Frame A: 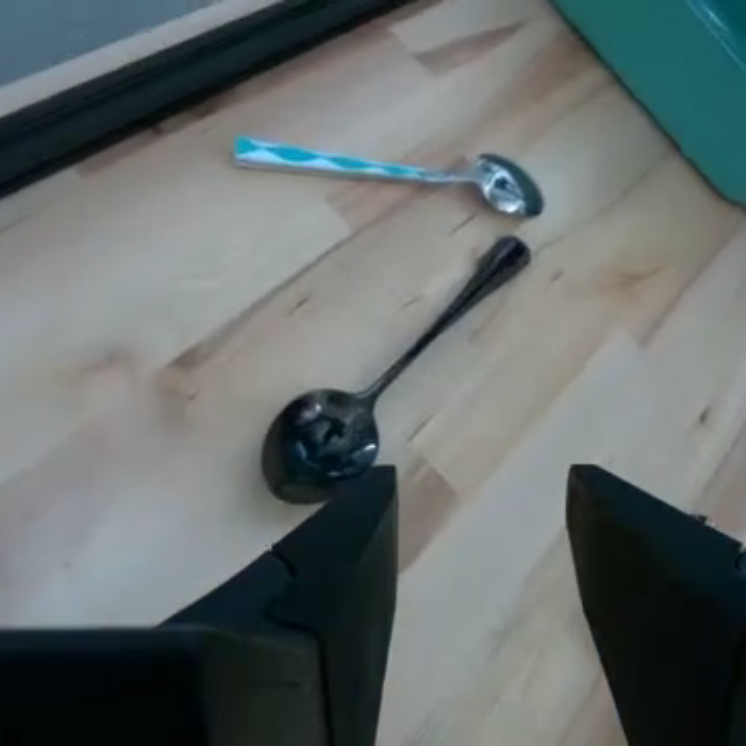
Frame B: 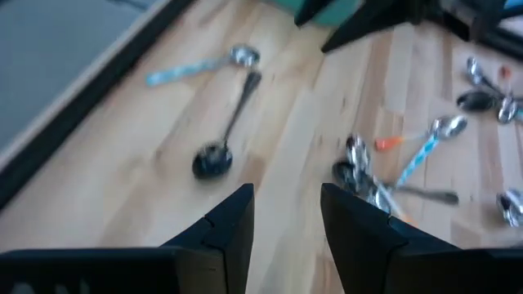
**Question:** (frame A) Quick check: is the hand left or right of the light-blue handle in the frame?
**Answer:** right

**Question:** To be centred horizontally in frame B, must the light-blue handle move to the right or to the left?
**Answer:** left

